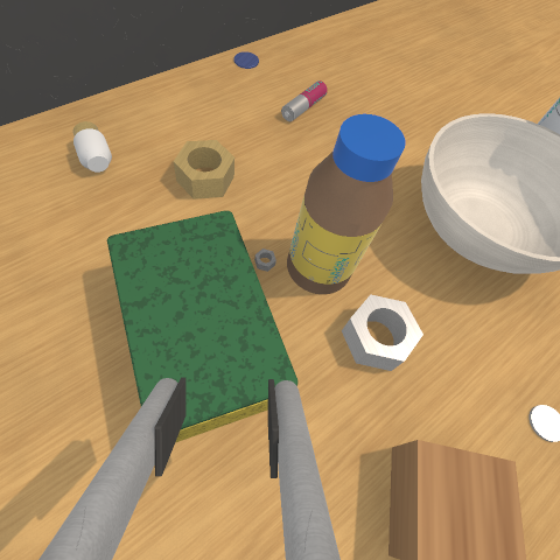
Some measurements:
Prompt: gripper has to go left to reach the plug?
Response: yes

Prompt: Please give the horizontal and the vertical move that line up the jaws with the nut at column 203, row 159. In metres, please.
Response: 0.031 meters left and 0.114 meters up

Prompt: camera image wise should i go up or down to be aiming at the bottle at column 344, row 204
Response: up

Prompt: Should the TCP slide left or right to align with the sponge at column 198, row 319?
Response: left

Prompt: How far is it, along the gripper's heading, from the fingertips to the nut at column 394, row 323? In metres, please.
Response: 0.106 meters

Prompt: The gripper tips — how far from the coin at column 547, row 424? In metres, please.
Response: 0.208 meters

Prompt: The block at column 453, row 505 vs. the nut at column 267, row 256 — which is nearer the gripper?
Response: the block

Prompt: Robot, how far up or down in your own frame do you need to shift to line up with the sponge at column 198, row 319? In metres, please.
Response: 0.013 meters up

